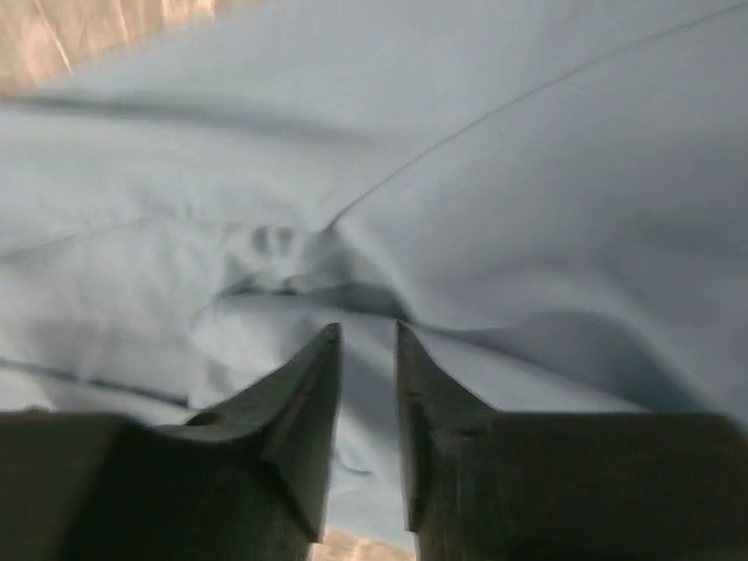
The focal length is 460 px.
how far is the hand from the cloth seen at (510, 175) at the finger tips
Tell me briefly.
The distance separating the cloth seen at (510, 175) from the fingertips is 77 millimeters.
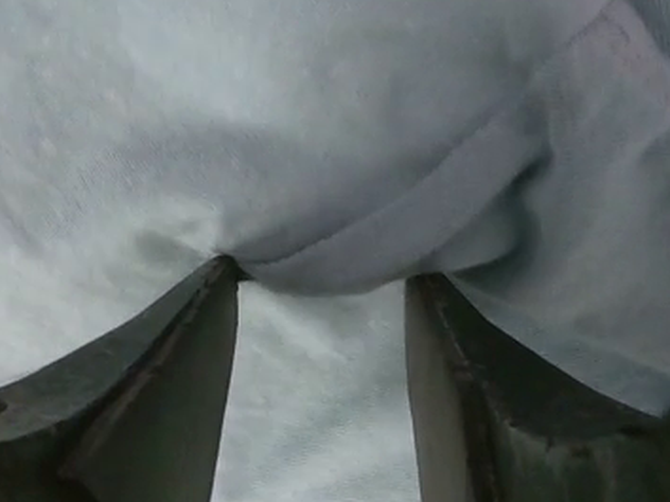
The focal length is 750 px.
how far is the hand from the cloth seen at (538, 14) at the finger tips
Tell me briefly.
The distance separating the cloth seen at (538, 14) from the fingertips is 65 millimeters.
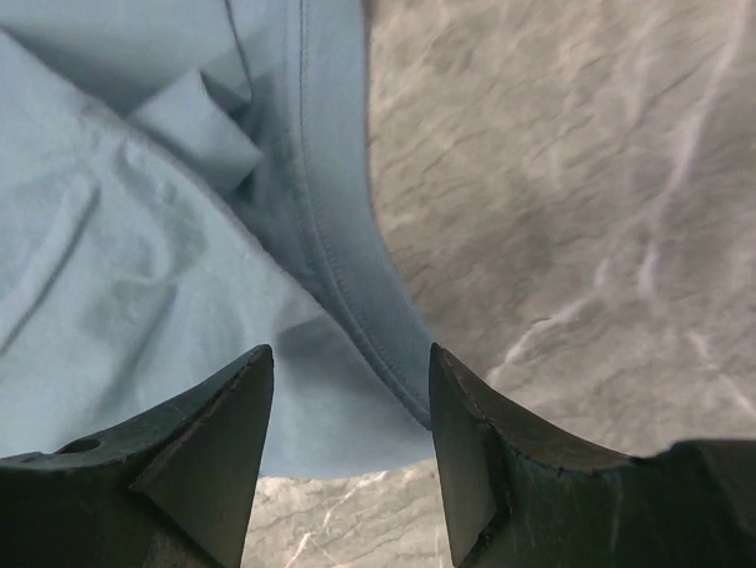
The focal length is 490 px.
how far is the hand from the cloth seen at (165, 218) at the finger tips
Tell me briefly.
The distance separating the cloth seen at (165, 218) from the fingertips is 77 millimeters.
